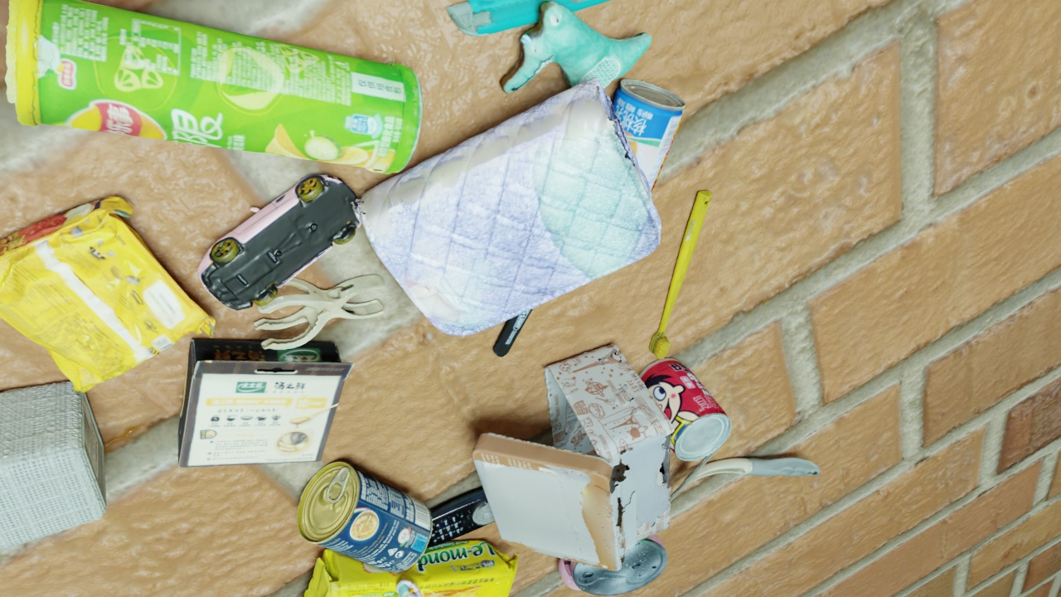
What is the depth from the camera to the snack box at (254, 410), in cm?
60.3
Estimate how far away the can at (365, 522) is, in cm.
72.5
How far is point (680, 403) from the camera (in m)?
0.761
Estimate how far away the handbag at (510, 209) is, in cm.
55.5
